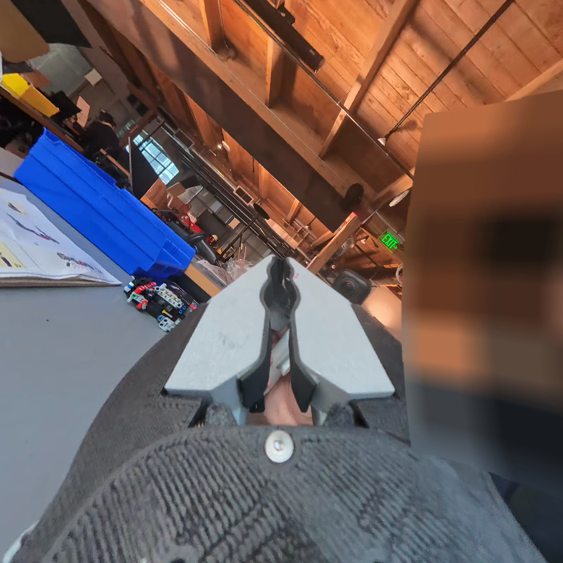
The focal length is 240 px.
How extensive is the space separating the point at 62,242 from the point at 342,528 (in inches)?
17.47

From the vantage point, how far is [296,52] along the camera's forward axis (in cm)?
261.9

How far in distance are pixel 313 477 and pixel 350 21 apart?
3.730 meters

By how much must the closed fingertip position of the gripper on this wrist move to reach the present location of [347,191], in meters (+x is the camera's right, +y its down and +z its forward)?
(1.109, -1.485, 3.790)

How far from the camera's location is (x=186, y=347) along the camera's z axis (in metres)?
0.076

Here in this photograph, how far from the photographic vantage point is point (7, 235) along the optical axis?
0.240 m

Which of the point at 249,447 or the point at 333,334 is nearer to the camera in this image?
the point at 249,447

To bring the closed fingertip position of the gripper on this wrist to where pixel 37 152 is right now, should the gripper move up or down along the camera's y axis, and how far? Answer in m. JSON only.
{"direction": "up", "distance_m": 0.211}

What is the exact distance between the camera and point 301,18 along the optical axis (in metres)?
2.764

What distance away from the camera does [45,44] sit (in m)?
1.307

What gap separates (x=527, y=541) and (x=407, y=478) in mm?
21

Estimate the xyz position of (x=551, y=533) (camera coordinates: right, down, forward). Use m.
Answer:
(0.221, 0.207, 0.193)

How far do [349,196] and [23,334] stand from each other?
427.8cm

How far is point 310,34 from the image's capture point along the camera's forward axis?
9.291ft

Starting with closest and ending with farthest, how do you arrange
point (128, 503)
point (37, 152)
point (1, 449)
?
point (128, 503) < point (1, 449) < point (37, 152)

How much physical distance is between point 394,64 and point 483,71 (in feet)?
2.780

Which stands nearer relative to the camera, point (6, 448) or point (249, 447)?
point (249, 447)

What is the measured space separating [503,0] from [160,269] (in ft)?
9.802

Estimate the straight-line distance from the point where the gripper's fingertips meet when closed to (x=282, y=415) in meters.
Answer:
0.207

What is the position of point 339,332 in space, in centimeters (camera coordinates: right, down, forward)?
(2.0, 1.8, 8.2)

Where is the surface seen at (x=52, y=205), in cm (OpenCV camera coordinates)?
(-40.9, -13.5, 42.2)

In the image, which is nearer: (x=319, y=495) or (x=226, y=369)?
(x=319, y=495)

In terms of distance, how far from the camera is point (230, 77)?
3.760 meters

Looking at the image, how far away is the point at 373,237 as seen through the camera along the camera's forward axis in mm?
4534

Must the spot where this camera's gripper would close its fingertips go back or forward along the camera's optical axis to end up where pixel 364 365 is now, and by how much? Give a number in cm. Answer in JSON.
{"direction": "back", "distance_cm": 8.1}

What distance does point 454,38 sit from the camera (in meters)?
2.034

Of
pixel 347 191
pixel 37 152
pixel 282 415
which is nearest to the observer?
pixel 282 415
